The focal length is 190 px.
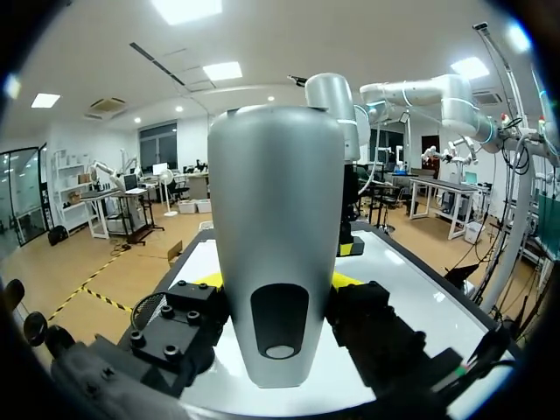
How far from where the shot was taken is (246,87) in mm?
3213

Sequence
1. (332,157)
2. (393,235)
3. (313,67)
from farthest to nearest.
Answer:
(313,67) → (393,235) → (332,157)

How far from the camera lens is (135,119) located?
3.598m

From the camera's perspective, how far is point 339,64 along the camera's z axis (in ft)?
7.532

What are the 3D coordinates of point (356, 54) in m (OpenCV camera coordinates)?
(1.137, -2.218, 1.890)

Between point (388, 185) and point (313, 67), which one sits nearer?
point (388, 185)

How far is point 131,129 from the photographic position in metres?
4.316

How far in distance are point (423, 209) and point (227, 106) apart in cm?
538.9

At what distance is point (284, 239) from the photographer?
0.066 m

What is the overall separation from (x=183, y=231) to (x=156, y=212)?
6.078 feet

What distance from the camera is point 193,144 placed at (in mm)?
4949

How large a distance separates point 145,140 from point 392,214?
7.258 metres

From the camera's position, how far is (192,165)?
5.096m

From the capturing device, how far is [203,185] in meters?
3.815

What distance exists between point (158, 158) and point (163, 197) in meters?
1.416

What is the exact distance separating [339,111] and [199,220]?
3271 mm

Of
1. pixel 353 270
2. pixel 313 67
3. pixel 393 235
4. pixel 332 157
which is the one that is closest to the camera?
pixel 332 157

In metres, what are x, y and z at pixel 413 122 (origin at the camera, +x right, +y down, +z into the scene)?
(4.609, -2.807, 4.695)

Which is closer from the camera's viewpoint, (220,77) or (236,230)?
(236,230)

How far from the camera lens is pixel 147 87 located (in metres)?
2.247

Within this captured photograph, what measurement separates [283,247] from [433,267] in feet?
7.154

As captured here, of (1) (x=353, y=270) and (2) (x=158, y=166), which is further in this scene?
(2) (x=158, y=166)

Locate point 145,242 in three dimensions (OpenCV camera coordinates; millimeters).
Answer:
(-1937, 558, 2123)
